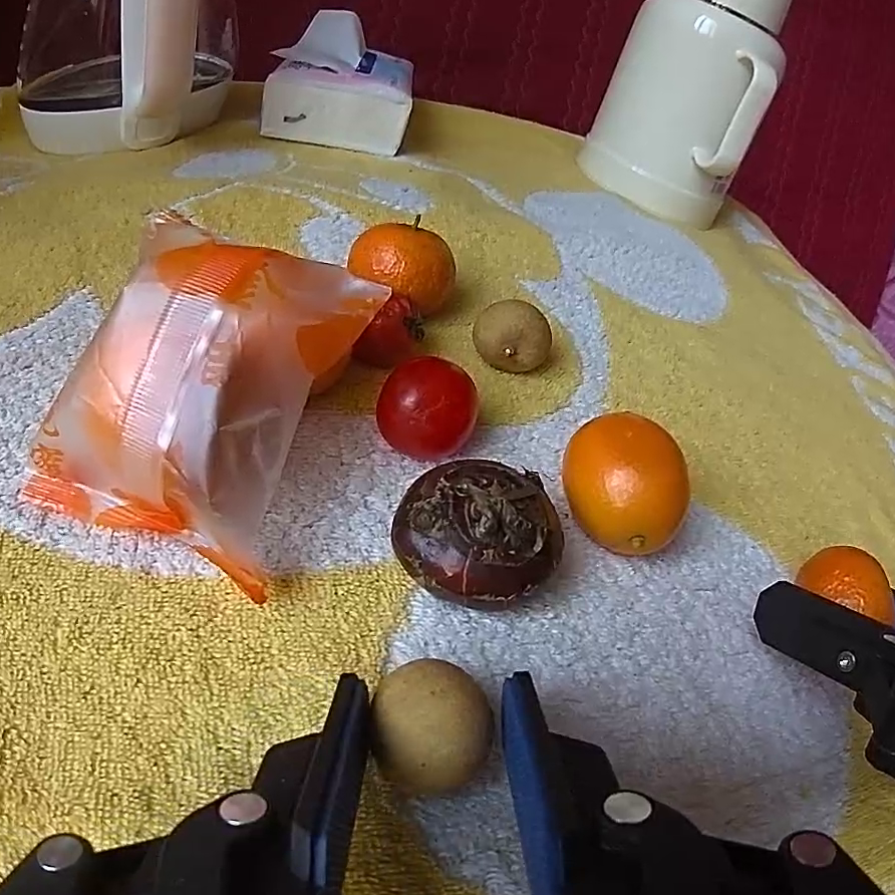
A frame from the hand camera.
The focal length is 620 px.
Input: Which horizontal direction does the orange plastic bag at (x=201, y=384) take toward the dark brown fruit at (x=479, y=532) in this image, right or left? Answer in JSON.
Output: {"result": "right"}
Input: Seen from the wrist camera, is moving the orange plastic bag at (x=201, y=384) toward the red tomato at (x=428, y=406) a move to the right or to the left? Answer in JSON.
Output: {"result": "right"}
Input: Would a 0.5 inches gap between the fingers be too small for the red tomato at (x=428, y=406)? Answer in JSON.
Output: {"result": true}
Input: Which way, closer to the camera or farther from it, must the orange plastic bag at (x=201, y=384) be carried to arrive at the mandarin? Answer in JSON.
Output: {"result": "farther"}
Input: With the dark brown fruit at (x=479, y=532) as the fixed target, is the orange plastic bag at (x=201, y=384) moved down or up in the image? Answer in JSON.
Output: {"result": "down"}
